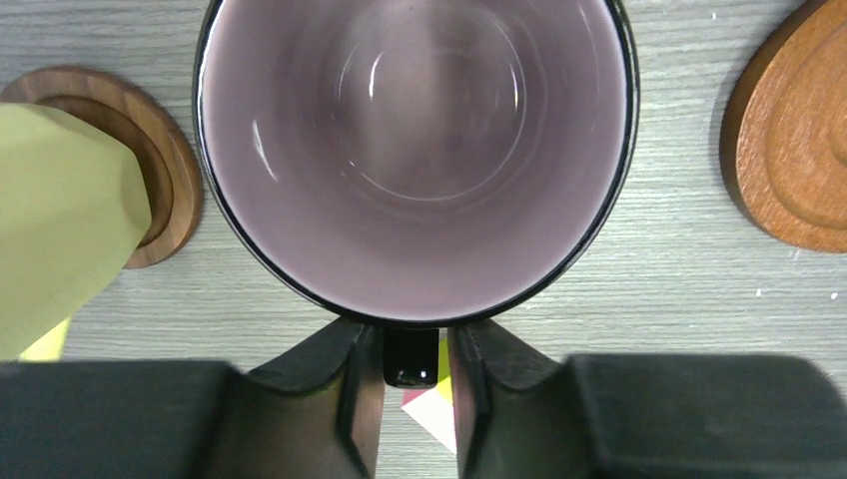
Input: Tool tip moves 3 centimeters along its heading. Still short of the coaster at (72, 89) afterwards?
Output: yes
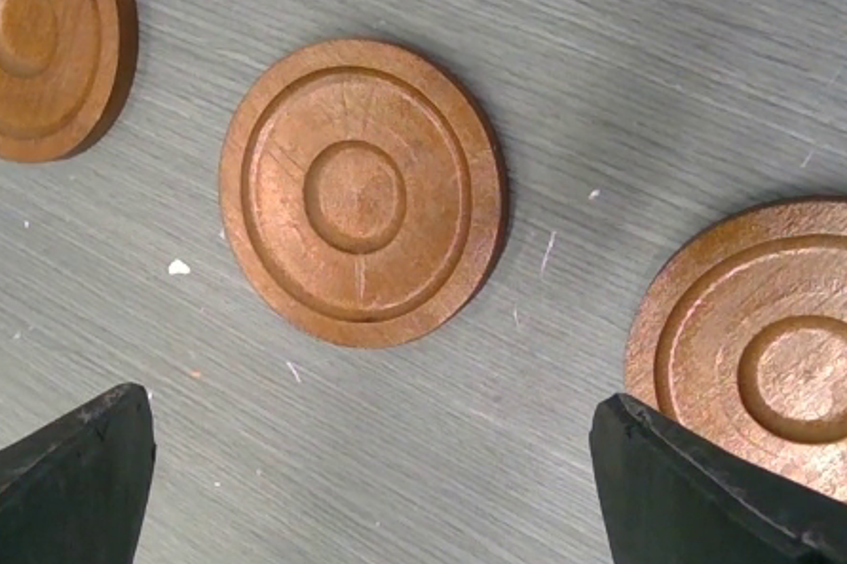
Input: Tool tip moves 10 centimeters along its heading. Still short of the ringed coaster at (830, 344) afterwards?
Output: no
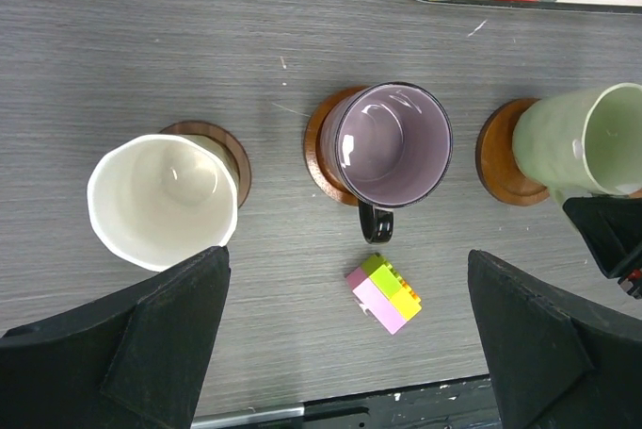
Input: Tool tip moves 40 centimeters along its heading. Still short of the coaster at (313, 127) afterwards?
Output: no
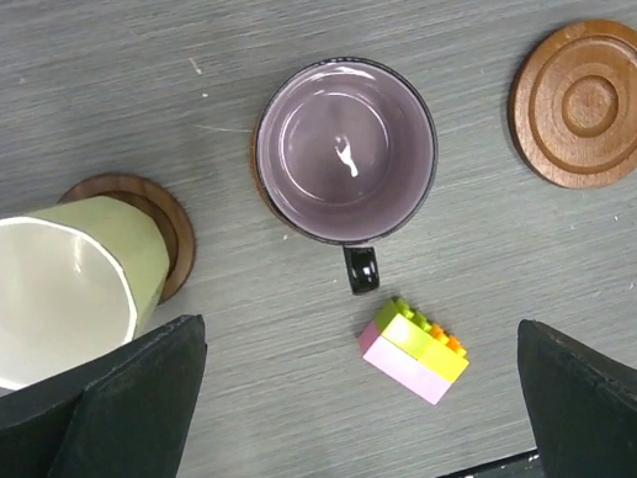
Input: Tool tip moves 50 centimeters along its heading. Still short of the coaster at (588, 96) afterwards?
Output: no
